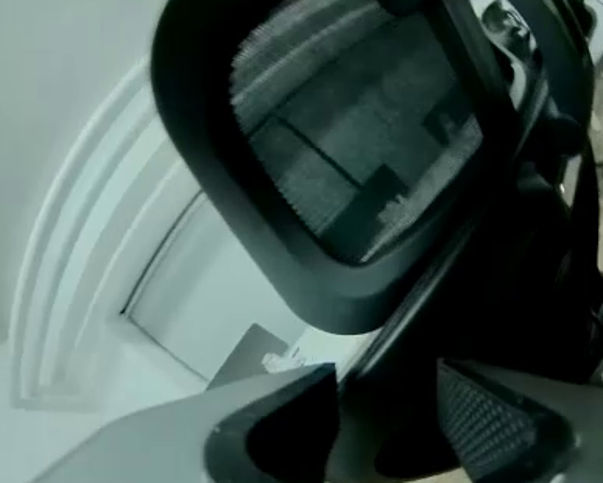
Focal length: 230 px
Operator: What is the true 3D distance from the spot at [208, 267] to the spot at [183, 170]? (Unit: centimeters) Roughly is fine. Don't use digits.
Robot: seventy-three centimetres
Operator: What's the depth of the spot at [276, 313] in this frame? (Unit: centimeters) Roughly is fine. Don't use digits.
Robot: one hundred ninety centimetres
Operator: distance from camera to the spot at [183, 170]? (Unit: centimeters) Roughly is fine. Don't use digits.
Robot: one hundred sixty-five centimetres
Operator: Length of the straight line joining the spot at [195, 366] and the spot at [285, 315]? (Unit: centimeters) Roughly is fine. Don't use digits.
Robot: ninety-two centimetres
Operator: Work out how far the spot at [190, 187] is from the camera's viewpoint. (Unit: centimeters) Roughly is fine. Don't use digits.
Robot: one hundred seventy-two centimetres
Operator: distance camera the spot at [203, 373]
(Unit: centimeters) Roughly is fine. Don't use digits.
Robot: one hundred ninety-one centimetres
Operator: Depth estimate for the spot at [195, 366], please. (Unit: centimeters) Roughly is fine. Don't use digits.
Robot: one hundred ninety-one centimetres
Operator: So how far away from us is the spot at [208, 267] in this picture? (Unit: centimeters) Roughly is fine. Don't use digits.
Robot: one hundred eighty-nine centimetres
